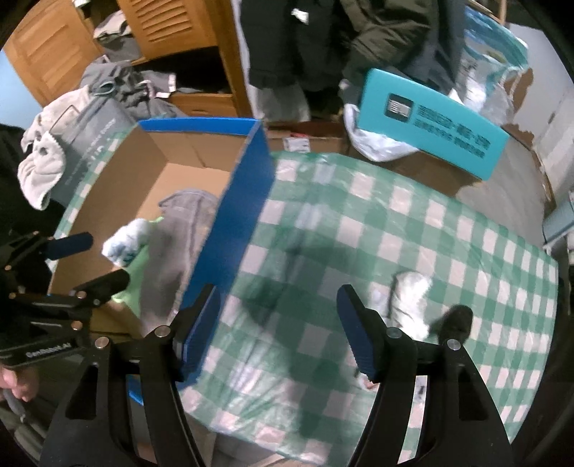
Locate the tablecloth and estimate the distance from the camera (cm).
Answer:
(395,229), 26.6 cm
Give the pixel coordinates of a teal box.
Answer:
(431,122)
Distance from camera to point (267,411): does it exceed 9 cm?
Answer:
yes
